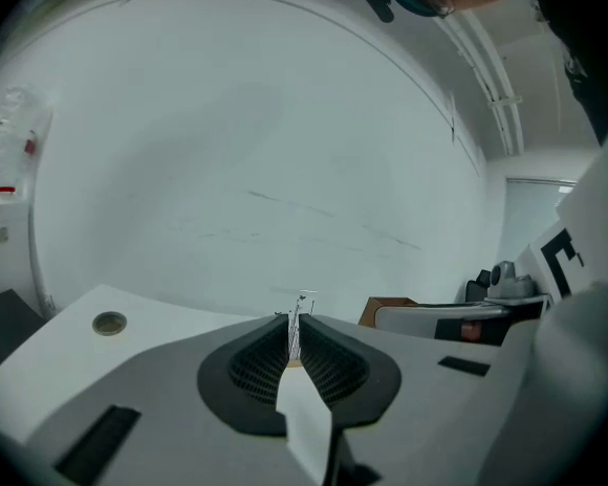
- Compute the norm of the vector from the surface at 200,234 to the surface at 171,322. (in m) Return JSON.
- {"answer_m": 0.276}
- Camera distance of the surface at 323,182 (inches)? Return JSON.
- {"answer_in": 22.0}
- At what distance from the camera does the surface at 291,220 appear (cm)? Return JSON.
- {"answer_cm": 54.1}
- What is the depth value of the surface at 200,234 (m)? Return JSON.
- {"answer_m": 0.440}
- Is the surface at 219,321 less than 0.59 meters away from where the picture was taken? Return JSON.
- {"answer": true}
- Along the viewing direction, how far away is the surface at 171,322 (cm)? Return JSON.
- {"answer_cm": 25.2}
